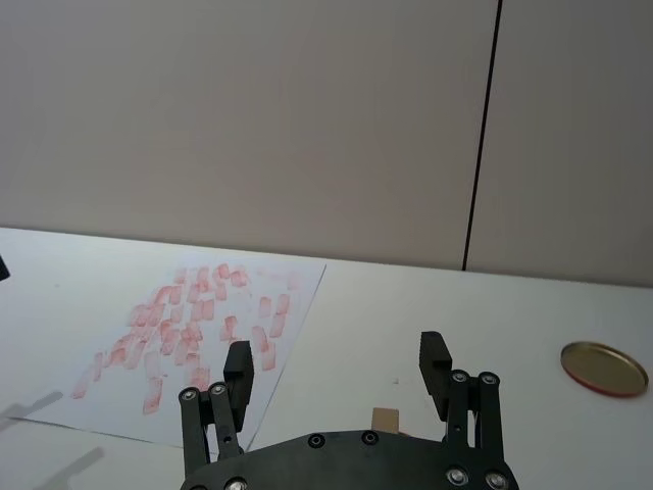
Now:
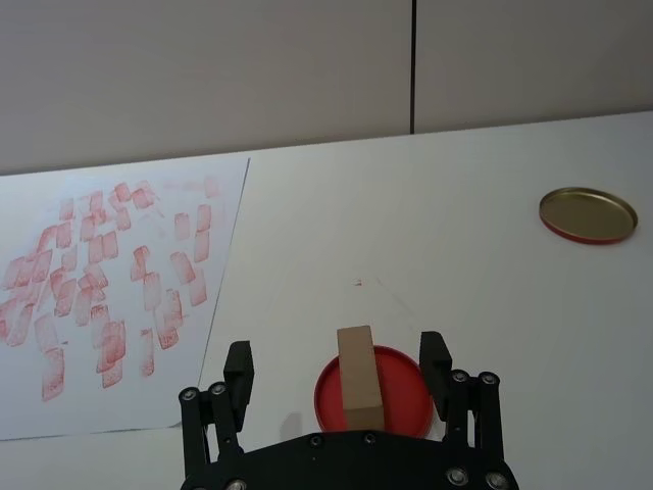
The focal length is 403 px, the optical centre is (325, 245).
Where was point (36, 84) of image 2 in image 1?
[187, 183]
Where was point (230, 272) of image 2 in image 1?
[296, 350]
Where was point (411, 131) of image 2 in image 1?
[463, 268]
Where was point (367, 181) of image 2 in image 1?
[418, 302]
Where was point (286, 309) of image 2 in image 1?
[335, 389]
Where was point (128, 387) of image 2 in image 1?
hidden
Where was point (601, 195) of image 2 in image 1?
[617, 353]
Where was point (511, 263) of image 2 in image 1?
[528, 395]
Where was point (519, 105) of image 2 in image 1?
[559, 265]
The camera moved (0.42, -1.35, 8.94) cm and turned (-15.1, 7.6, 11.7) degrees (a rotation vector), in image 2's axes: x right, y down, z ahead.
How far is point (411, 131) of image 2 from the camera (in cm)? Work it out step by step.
Same point in image 1: (463, 268)
Lens distortion: small
Without the rotation = (463, 268) rotated by (15.1, -7.6, -11.7) degrees = (400, 139)
Disparity in x = 400 - 411 = -11 px
Pixels from centre = 400 - 325 = 75 px
Depth = (focal length × move right - pixels from centre × move ahead) / disparity = (403 × 0.42 - 75 × 8.94) / (-11) = (169.26 - 670.5) / (-11) = -501.24 / (-11) = 45.6 cm
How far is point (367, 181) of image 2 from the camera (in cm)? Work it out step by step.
Same point in image 1: (418, 302)
Lens distortion: small
Without the rotation = (418, 302) rotated by (15.1, -7.6, -11.7) degrees = (362, 181)
Disparity in x = 362 - 367 = -5 px, too small to triangulate
Estimated depth ≈ 38.3 cm
